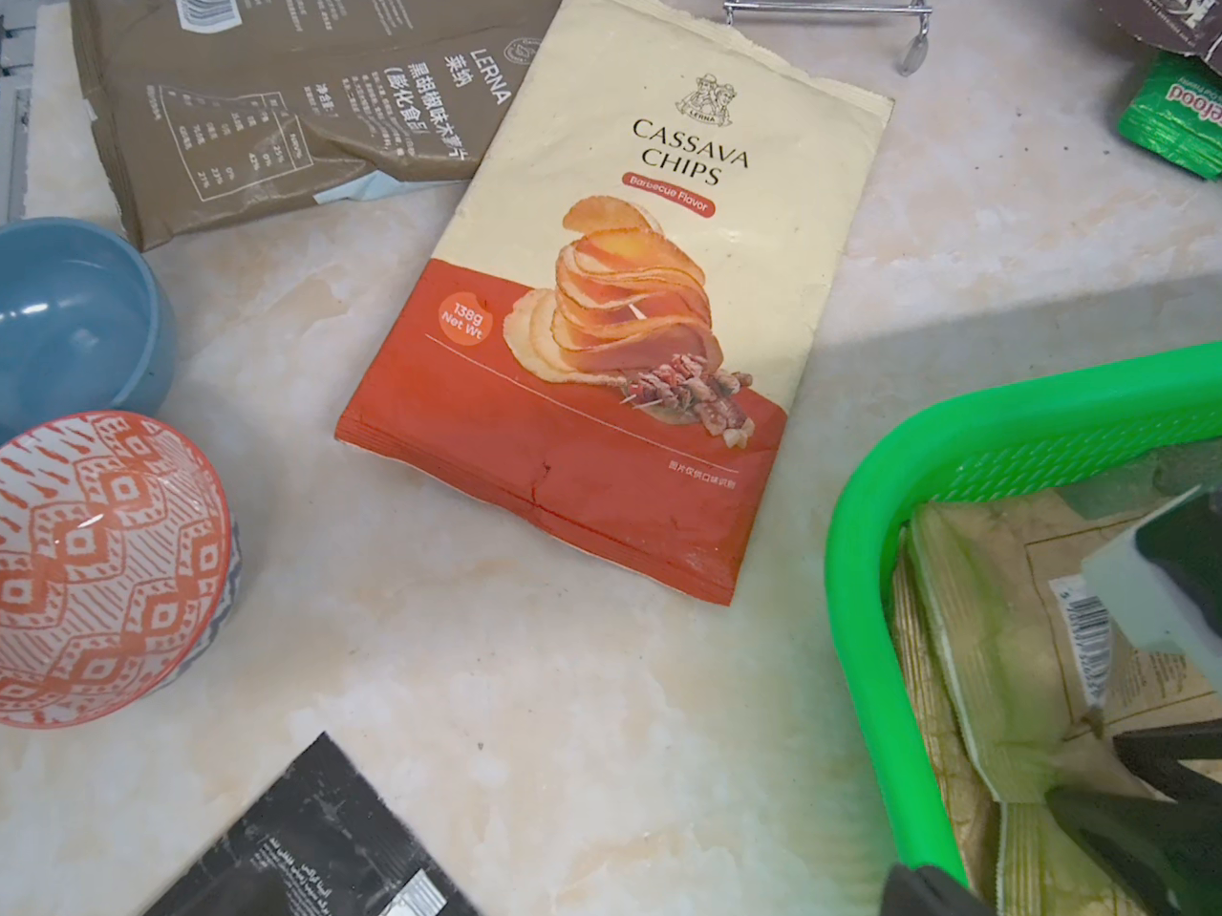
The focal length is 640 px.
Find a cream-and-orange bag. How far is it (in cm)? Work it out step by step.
Position in the image: (590, 357)
Edge pixels: (461, 202), (807, 356)
Apparent size = sqrt((807 - 461)^2 + (356 - 202)^2) = 379 px
Physical size ≈ 18.6 cm
Depth = focal length * physical size / apparent size = 640 * 18.6 / 379 = 31.4 cm
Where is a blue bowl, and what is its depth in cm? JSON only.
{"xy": [37, 326], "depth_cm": 31.3}
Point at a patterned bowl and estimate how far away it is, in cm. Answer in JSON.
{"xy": [81, 552], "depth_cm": 27.6}
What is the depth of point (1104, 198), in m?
0.351
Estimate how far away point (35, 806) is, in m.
0.267
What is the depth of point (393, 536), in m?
0.298
